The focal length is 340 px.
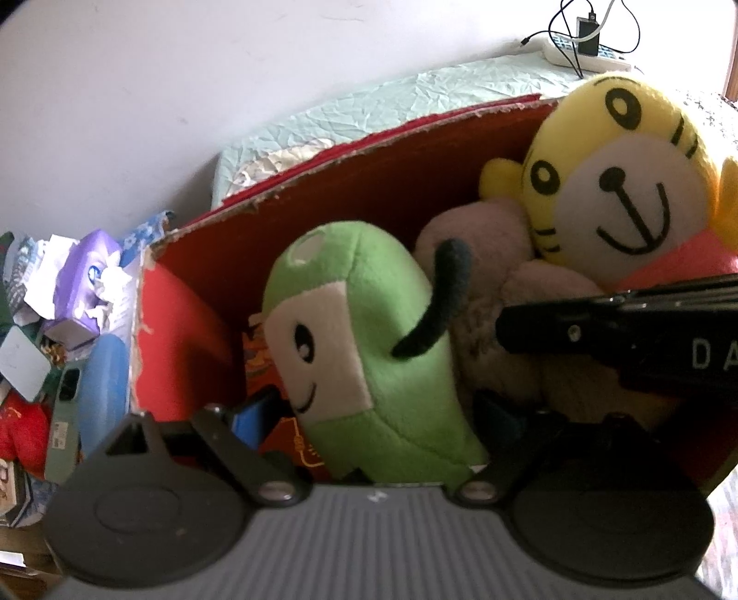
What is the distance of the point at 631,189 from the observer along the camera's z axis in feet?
0.348

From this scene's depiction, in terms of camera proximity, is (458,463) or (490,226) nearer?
(458,463)

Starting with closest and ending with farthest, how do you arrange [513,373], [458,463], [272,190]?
1. [458,463]
2. [513,373]
3. [272,190]

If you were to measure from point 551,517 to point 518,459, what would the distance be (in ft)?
0.073

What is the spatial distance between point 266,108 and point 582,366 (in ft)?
1.765

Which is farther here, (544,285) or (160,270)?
(160,270)

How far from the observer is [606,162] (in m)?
0.111

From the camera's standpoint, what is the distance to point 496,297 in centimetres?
14.1

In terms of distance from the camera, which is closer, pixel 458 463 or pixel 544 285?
pixel 458 463

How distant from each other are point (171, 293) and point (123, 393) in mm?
216

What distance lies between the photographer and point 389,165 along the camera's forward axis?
16.4cm

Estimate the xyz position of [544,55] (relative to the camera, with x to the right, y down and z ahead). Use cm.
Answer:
(29.7, -45.4, 44.2)

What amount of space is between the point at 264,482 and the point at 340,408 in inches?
1.85

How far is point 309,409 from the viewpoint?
0.113 metres

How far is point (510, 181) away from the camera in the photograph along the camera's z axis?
6.53 inches

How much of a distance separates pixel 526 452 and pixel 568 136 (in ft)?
0.435

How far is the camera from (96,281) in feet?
1.034

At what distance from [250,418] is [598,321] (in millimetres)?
116

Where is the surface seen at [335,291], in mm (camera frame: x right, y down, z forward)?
(-15, -5, 113)

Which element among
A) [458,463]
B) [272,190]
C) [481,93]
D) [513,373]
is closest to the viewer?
[458,463]

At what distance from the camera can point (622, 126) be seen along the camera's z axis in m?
0.101

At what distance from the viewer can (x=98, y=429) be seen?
237mm

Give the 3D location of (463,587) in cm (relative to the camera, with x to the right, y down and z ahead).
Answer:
(1.2, 4.1, 3.6)
